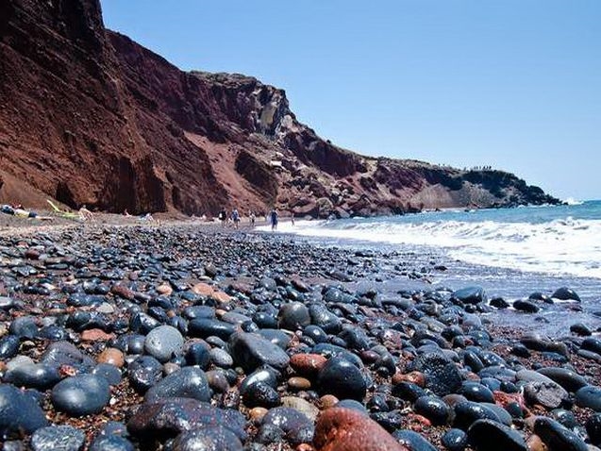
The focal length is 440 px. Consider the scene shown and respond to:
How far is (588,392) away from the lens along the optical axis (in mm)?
3738

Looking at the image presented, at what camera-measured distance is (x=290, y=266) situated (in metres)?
11.4

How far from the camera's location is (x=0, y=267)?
245 inches

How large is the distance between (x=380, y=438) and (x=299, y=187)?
75.1m

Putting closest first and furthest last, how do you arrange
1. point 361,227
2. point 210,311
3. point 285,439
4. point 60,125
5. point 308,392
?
point 285,439, point 308,392, point 210,311, point 60,125, point 361,227

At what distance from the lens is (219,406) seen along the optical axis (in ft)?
9.40

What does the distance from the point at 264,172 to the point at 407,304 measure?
6410 cm

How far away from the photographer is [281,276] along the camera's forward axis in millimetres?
9125

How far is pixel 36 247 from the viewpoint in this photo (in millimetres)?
8498

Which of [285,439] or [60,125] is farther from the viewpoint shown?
[60,125]

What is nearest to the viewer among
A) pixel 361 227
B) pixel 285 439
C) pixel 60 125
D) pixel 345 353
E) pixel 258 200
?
pixel 285 439

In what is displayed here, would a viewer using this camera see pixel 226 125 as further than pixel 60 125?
Yes

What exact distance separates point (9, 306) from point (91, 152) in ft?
91.2

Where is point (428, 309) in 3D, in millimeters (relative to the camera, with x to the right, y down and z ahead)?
(2084, 1371, 7099)

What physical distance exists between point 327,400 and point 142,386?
4.17ft

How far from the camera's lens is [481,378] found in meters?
3.97

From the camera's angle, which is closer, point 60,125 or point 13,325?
point 13,325

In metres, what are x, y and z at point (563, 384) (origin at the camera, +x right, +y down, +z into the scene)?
(2.45, 1.48, 4.07)

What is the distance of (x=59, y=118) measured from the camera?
27.9 metres

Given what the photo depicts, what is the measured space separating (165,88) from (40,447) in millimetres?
67413

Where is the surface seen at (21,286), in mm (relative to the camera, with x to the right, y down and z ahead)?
(-3410, 743, 5344)

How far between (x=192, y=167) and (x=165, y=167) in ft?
19.4

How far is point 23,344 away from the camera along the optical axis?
135 inches
